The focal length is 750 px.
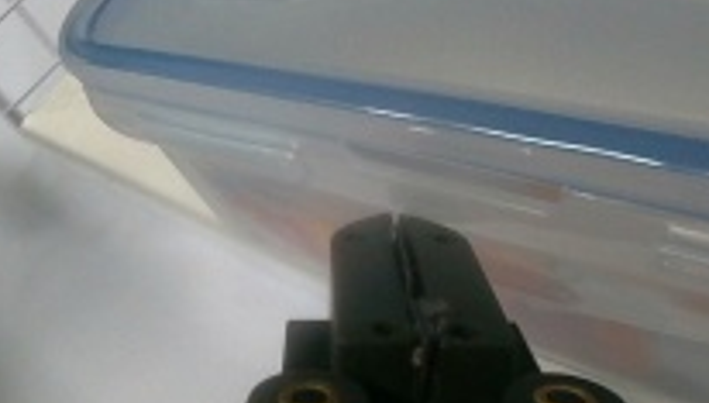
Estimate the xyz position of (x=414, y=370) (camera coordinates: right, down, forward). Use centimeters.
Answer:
(0.6, 1.8, 7.7)

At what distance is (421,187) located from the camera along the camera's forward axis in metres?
0.103

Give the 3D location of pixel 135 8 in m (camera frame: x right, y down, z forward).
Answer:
(-0.046, -0.041, 0.158)

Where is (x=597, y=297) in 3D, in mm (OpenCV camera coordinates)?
(33, 13, 103)

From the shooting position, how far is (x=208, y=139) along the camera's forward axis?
0.135 metres

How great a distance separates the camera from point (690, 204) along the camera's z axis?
0.253 ft

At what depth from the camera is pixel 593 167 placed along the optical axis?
8.0cm

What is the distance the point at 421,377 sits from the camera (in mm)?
78

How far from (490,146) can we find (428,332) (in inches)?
0.89

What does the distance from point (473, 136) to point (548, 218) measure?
1.5cm

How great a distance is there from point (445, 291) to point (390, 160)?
2.2 cm

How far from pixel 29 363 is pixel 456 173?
0.164m

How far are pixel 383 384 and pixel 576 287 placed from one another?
0.038m

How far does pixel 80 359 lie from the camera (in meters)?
0.202

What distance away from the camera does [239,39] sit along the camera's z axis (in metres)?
0.131

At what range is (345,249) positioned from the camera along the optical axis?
0.096 metres

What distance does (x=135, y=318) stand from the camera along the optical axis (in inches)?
8.07

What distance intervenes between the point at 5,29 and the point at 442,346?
0.351 metres
